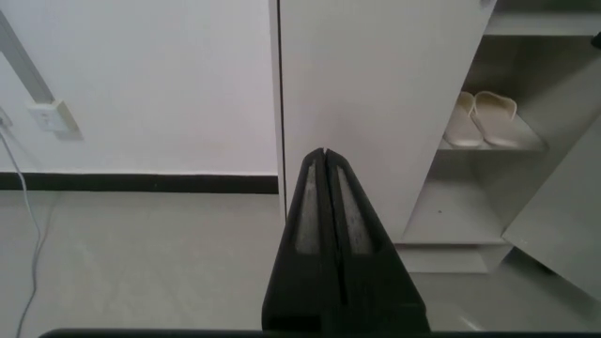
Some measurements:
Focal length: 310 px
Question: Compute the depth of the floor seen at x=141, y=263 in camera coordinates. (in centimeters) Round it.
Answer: About 86 centimeters.

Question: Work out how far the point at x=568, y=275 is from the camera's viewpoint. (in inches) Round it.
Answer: About 26 inches.

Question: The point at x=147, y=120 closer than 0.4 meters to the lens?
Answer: No.

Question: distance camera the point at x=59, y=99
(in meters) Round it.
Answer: About 0.81 meters.

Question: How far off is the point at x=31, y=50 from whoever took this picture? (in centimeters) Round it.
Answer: About 72 centimeters.

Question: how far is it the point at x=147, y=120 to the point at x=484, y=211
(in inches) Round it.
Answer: About 37 inches.

